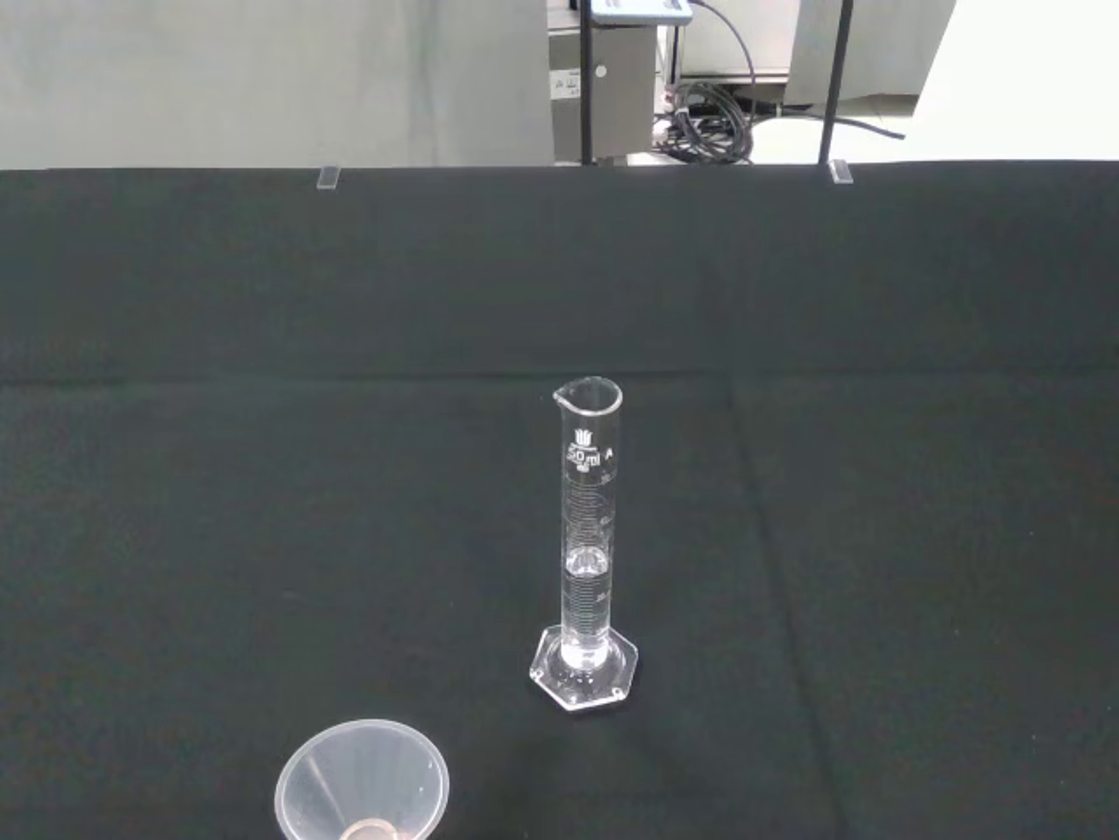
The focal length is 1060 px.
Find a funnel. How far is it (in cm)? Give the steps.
Position in the image: (368, 779)
Opposite edges: (278, 780), (448, 780)
Span in the image = 448 - 278 = 170 px
Real span ~ 6.3 cm
Distance from the camera = focal length * real span / span in the image = 1060 * 6.3 / 170 = 39.3 cm
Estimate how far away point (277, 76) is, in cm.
180.9
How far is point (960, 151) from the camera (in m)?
1.99
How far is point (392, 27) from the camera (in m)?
1.85
